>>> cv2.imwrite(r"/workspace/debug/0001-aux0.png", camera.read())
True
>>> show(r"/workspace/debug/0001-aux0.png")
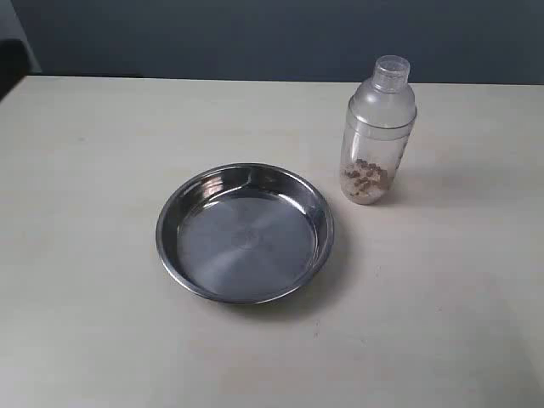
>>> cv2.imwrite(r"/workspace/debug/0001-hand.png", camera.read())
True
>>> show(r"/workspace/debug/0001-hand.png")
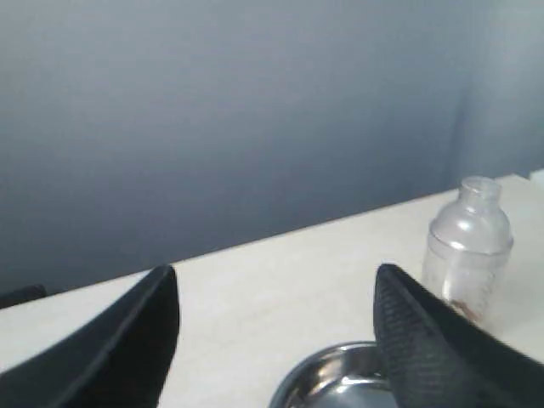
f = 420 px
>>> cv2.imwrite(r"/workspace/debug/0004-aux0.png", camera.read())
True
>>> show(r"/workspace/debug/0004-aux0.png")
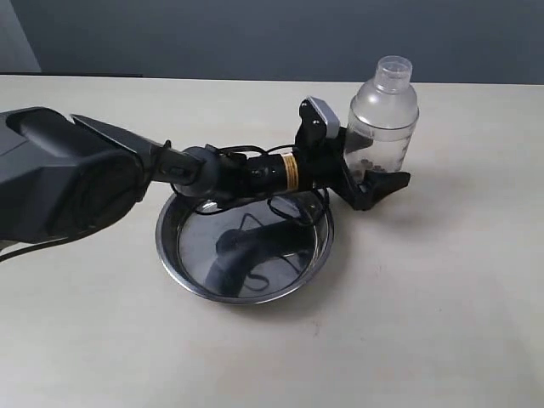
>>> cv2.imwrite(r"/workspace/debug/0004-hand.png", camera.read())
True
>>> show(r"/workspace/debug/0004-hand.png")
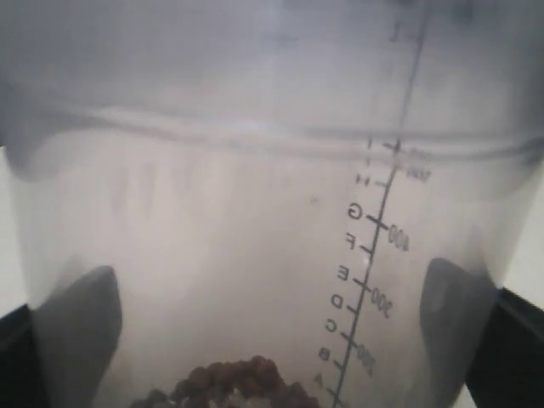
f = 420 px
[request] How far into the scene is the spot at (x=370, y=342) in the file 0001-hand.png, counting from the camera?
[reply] Maybe 0.479 m.
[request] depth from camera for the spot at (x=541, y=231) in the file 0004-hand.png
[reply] Close to 0.301 m.
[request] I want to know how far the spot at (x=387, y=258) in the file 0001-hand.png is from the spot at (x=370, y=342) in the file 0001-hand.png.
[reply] 0.243 m
